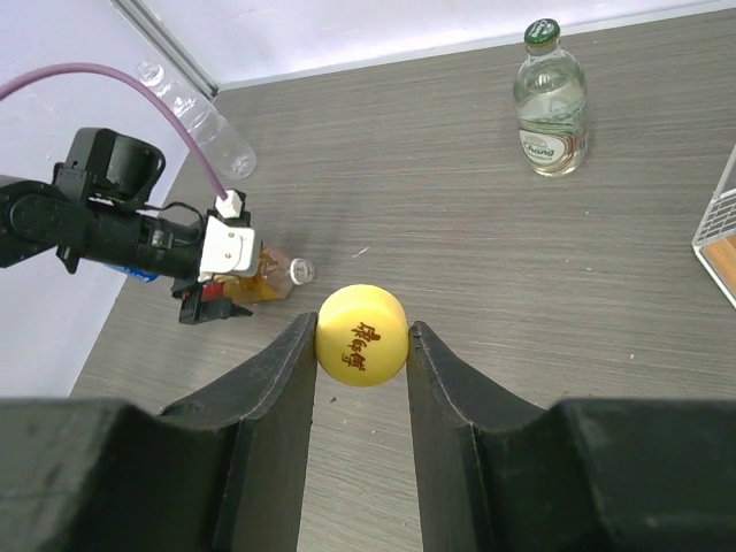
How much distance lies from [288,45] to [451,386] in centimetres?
81.8

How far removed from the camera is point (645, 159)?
45.6 centimetres

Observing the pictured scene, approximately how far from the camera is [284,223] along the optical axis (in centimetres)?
63.4

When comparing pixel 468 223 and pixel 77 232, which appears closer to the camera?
pixel 77 232

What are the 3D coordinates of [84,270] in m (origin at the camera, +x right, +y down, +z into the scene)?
(-0.472, -0.008, 0.738)

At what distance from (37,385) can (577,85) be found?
83.1cm

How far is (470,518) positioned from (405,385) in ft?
1.328

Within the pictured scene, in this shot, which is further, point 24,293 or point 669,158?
point 24,293

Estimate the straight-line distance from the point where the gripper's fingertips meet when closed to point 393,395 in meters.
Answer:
0.329

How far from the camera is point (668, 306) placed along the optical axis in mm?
390

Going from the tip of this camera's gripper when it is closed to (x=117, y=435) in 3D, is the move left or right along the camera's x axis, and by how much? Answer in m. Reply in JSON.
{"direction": "left", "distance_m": 0.019}

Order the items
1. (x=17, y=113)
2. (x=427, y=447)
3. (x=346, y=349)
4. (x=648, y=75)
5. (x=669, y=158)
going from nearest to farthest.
(x=427, y=447), (x=346, y=349), (x=669, y=158), (x=648, y=75), (x=17, y=113)

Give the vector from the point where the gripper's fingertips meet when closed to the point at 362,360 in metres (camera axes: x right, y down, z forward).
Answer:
(0.001, 0.007, -0.015)

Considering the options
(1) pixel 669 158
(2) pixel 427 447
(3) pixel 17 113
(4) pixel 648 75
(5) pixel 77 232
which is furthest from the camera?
(3) pixel 17 113

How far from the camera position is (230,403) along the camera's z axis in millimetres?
78

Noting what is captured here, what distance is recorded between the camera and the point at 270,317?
57.3 cm

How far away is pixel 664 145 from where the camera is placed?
1.488ft

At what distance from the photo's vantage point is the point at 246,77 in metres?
0.872

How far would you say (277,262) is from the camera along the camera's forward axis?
21.06 inches

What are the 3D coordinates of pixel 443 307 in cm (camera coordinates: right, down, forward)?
(7.8, 3.4, 47.8)

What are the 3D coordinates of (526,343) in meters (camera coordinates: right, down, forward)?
(0.149, 0.065, 0.428)

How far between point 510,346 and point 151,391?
0.471 metres

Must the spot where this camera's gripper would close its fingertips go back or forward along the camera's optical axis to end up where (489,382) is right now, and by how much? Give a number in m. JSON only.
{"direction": "back", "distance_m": 0.057}

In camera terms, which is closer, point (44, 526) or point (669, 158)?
point (44, 526)

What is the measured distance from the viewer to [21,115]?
0.645 metres

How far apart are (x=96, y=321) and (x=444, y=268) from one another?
2.000 ft

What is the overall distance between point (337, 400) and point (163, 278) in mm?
378
